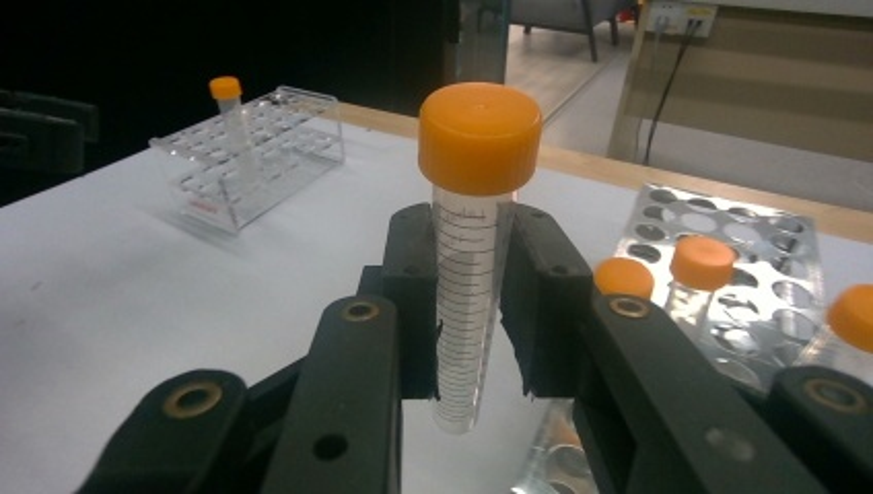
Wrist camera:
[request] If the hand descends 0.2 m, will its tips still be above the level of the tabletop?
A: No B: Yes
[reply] A
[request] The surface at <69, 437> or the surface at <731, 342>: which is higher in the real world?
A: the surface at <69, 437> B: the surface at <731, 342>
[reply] B
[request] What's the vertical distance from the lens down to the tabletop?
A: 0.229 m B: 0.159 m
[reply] A
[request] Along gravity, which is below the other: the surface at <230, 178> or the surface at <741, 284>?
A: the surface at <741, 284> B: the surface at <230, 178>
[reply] B
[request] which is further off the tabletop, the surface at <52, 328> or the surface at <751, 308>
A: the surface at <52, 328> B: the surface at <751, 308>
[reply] B
